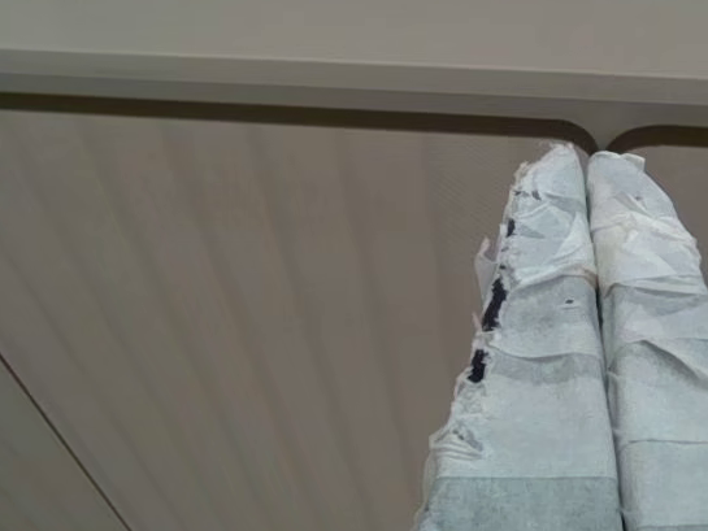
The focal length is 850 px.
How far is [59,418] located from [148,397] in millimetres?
107

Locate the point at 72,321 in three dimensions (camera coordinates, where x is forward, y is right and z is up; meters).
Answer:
(0.615, -0.184, -0.037)

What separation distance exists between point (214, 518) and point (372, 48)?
551 millimetres

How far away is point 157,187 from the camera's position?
48.8 cm

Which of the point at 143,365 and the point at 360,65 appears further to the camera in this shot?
the point at 143,365

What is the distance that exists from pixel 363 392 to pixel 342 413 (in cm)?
3.6

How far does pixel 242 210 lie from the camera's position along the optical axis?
48.6 cm

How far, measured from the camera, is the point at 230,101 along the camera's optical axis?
1.433 ft

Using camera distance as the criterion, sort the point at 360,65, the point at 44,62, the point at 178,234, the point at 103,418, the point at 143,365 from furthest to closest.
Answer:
the point at 103,418 > the point at 143,365 > the point at 178,234 > the point at 44,62 > the point at 360,65

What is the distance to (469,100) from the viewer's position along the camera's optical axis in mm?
392

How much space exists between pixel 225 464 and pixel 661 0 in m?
0.511

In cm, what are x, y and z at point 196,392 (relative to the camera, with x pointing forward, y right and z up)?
(65.0, -10.9, -9.2)

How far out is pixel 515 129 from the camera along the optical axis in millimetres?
398

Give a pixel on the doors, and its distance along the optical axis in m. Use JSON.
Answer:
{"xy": [199, 339], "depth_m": 0.595}

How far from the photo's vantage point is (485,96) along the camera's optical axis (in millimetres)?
388

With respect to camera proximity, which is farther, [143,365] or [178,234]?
[143,365]

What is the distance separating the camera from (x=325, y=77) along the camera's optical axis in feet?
1.323

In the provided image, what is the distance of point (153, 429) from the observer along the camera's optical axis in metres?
0.708
